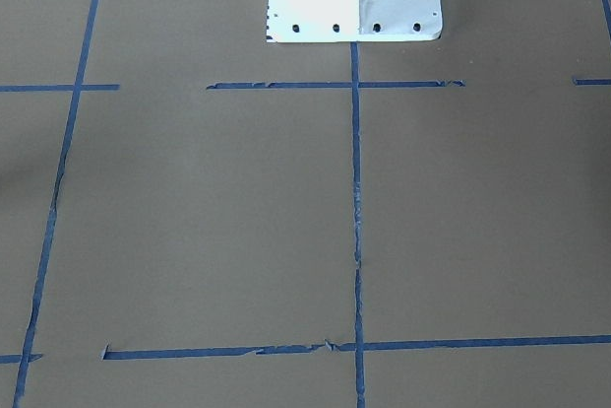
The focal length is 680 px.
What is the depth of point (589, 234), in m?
0.91
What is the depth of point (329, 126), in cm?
96.4
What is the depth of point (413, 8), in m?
1.04
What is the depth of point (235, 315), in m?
0.84
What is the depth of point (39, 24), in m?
1.01
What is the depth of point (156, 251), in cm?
87.4
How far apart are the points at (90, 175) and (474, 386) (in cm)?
58.1
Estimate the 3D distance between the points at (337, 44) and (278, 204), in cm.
27.7
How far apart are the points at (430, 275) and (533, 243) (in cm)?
14.7
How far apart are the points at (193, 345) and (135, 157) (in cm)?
28.6
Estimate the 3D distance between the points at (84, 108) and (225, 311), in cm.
37.6
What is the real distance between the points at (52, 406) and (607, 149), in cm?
78.9
